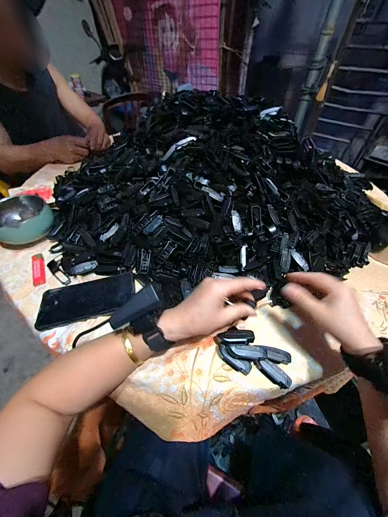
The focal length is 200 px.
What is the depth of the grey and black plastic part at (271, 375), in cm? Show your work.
Edge pixels: (259, 360), (289, 387)
True size across the line of sight ~ 5.9 cm
Size in pixels = sqrt((289 - 259)**2 + (387 - 360)**2) = 40 px
Distance from the camera = focal length * true size / size in pixels = 200 * 5.9 / 40 = 29.5 cm
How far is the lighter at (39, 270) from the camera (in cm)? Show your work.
Edge pixels: (37, 253), (39, 286)
True size across the line of sight ~ 6.6 cm
Size in pixels = sqrt((39 - 37)**2 + (286 - 253)**2) = 33 px
Distance from the camera = focal length * true size / size in pixels = 200 * 6.6 / 33 = 40.0 cm
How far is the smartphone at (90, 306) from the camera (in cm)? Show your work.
Edge pixels: (37, 313), (134, 289)
True size across the line of sight ~ 18.1 cm
Size in pixels = sqrt((134 - 37)**2 + (313 - 289)**2) = 100 px
Distance from the camera = focal length * true size / size in pixels = 200 * 18.1 / 100 = 36.2 cm
